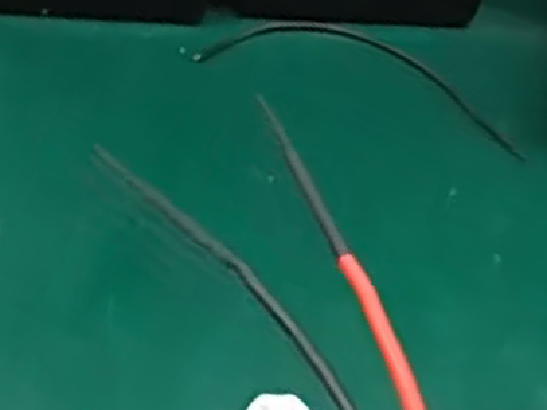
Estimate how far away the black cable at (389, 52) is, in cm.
58.7
